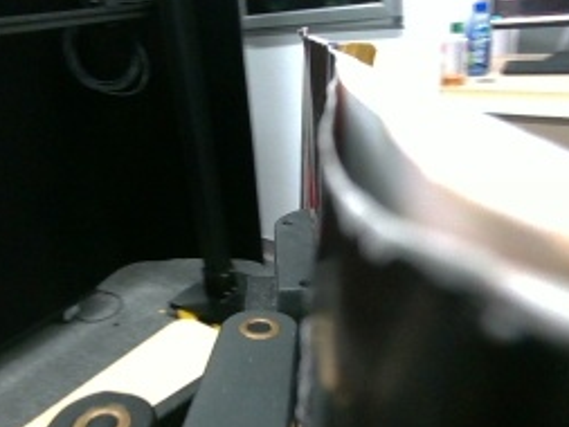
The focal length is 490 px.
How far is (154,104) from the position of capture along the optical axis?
63.28 inches

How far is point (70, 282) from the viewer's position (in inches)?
63.70

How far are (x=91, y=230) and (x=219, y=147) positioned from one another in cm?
51.1

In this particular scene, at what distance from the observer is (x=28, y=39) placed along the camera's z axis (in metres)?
1.297

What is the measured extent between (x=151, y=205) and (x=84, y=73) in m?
0.533

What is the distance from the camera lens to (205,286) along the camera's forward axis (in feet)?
6.026

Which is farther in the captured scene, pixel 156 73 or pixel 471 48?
pixel 156 73

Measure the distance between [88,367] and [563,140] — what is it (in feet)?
5.005

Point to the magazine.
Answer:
[482,286]

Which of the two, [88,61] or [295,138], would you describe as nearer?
[88,61]

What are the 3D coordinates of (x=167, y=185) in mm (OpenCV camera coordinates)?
(-415, -100, 1737)

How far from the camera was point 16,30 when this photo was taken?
1189 mm

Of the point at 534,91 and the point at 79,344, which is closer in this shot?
the point at 534,91

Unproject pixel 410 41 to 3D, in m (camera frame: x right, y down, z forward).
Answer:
(0.359, -0.490, 1.395)

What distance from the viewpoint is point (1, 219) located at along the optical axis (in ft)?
4.498

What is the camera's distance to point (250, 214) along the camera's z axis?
1.723 meters

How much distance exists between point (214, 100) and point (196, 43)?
0.178 m

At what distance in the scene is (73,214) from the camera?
1.551 meters
